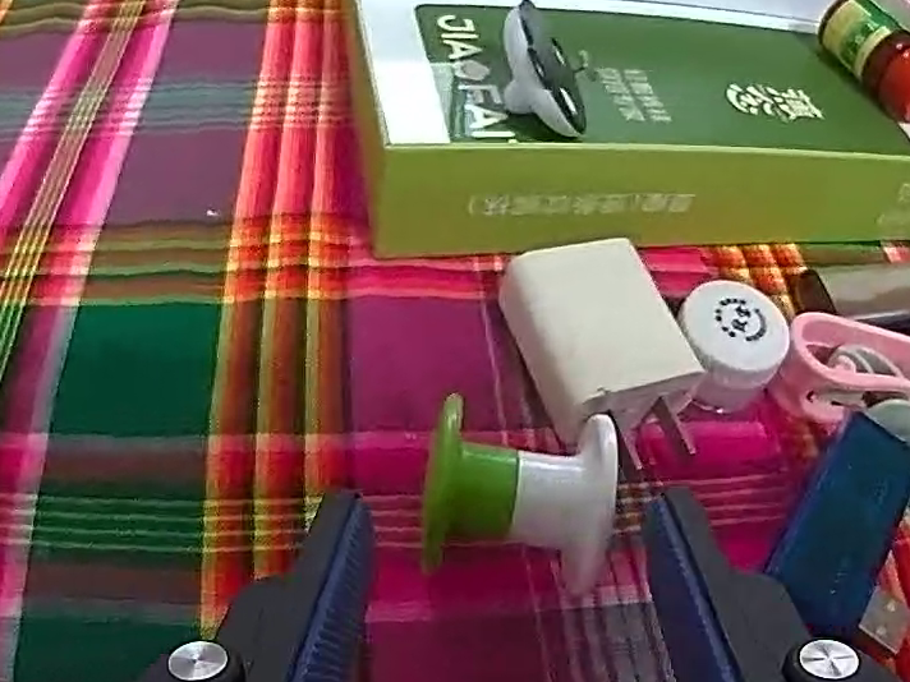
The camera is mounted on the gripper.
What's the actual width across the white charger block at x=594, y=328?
3.4 centimetres
